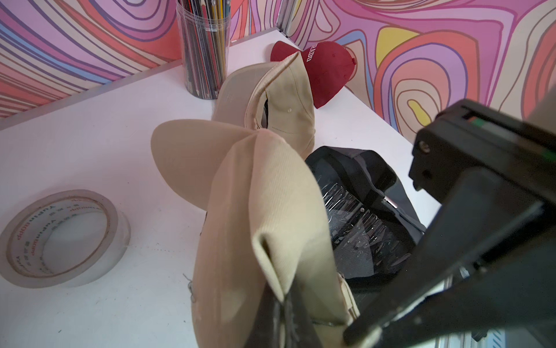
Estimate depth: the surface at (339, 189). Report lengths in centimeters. 36.2 centimeters.
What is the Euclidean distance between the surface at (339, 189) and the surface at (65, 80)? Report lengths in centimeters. 50.9 centimeters.
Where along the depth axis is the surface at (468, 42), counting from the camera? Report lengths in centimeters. 44.1 centimeters.
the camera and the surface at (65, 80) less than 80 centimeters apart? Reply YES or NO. YES.
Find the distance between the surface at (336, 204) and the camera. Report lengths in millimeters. 364 millimeters.
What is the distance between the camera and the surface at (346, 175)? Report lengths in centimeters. 35.1 centimeters.
